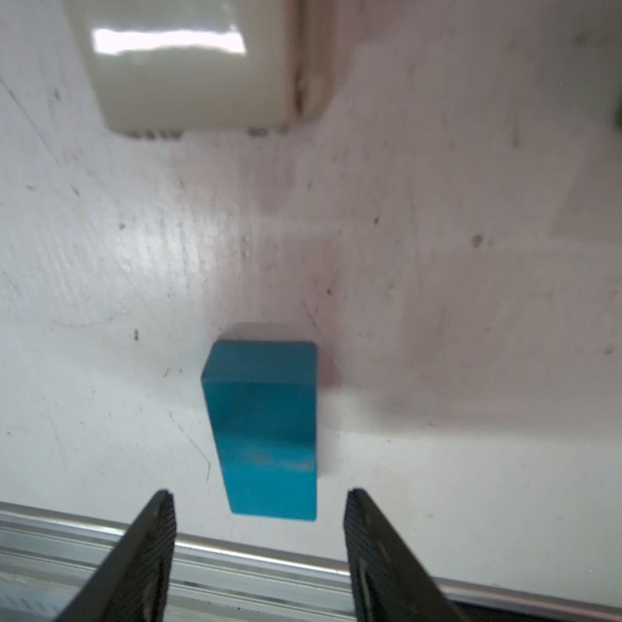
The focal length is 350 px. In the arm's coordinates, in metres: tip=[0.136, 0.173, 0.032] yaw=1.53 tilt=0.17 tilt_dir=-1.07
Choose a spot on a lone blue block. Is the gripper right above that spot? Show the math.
Lone blue block: at (262, 425)
Spot straight below the gripper: (272, 474)
Gap right in the image ≈ -0.003 m
Gap up in the image ≈ 0.019 m
Image right, in the arm's axes = (cos(yaw), sin(yaw)) = (cos(1.53), sin(1.53)) = (0.041, 0.999)
Image up, in the arm's axes = (-sin(yaw), cos(yaw)) = (-0.999, 0.041)
Move = gap right * image right + gap up * image up = -0.003 * (0.041, 0.999) + 0.019 * (-0.999, 0.041) = (-0.019, -0.002) m
New position = tip + move = (0.136, 0.173) + (-0.019, -0.002) = (0.117, 0.171) m
Length of the move = sqrt((-0.019)^2 + (-0.002)^2) = 0.019 m
Lined up (within 0.02 m)? 0.019 < 0.02, so yes
